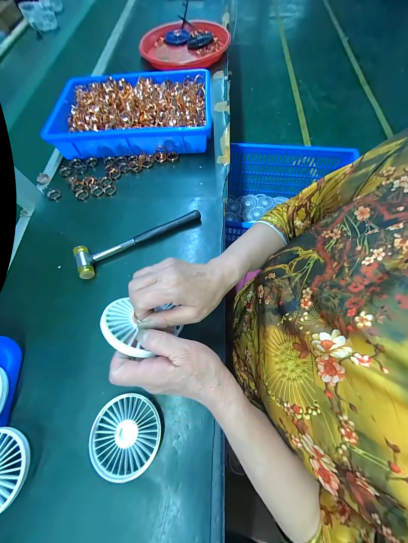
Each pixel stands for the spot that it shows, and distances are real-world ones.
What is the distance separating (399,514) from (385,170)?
255 millimetres

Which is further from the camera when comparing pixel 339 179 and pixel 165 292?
pixel 339 179

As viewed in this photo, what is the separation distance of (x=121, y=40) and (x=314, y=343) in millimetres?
1045

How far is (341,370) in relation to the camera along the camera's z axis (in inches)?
6.29

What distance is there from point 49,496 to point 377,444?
1.209 feet

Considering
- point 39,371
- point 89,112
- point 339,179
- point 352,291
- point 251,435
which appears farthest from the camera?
point 89,112

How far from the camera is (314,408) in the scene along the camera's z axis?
175 millimetres

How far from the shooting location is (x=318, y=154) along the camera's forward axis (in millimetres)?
939

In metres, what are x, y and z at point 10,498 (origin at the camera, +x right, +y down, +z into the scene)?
(-0.225, 0.265, 0.232)

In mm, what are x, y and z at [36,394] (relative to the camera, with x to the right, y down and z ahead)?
(-245, 180, 291)

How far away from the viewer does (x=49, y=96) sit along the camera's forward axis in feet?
2.417

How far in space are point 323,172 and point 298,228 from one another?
3.185 feet

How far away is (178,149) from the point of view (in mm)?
451

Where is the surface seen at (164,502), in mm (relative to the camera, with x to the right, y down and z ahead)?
(-48, 283, 243)

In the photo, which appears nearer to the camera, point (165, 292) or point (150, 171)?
point (165, 292)

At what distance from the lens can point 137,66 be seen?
29.40 inches

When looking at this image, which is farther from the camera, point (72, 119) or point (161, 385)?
point (72, 119)

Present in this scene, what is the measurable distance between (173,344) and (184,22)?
0.930m

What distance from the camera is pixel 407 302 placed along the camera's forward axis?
135 millimetres

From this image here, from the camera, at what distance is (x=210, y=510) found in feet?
0.788

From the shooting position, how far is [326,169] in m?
1.010

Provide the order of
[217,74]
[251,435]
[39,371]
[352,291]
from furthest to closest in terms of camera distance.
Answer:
[217,74] → [39,371] → [251,435] → [352,291]

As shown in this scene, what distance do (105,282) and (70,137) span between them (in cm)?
32.2
